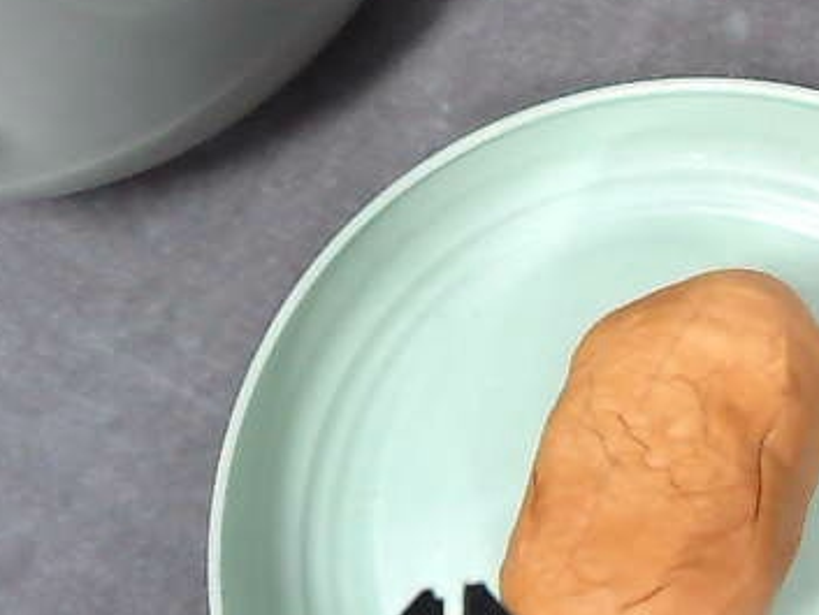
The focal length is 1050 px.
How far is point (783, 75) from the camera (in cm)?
26.1
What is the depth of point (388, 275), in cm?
25.8
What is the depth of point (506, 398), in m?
0.254
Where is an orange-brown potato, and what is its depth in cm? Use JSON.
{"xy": [690, 430], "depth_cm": 18.7}
